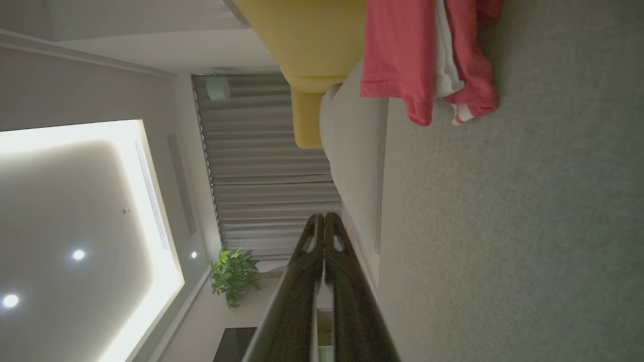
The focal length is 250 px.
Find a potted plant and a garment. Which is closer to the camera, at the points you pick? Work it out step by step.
Potted plant: pixel (233, 274), depth ≈ 332.9 cm
Garment: pixel (403, 56), depth ≈ 18.6 cm
Comparison: 18.6 < 332.9
Closer: garment
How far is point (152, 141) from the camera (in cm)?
289.4
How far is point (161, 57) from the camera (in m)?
2.173
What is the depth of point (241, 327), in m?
2.987
